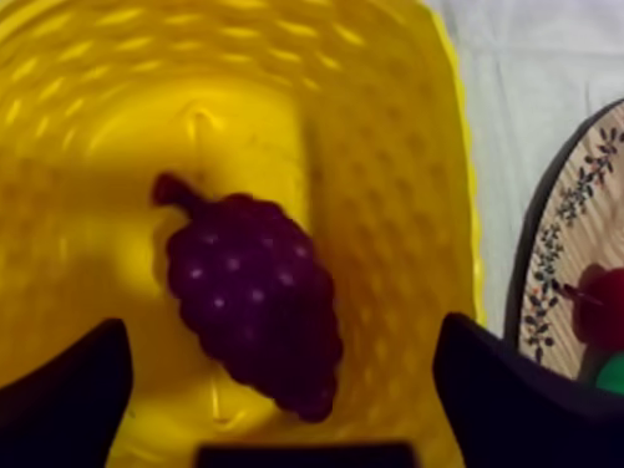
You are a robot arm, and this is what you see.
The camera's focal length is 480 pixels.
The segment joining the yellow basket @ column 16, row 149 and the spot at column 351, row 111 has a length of 157 millimetres.
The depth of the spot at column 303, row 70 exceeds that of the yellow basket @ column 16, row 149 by 44 millimetres.
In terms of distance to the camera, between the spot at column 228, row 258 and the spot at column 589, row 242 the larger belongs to the spot at column 589, row 242.
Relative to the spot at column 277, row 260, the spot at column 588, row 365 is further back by 66 millimetres.
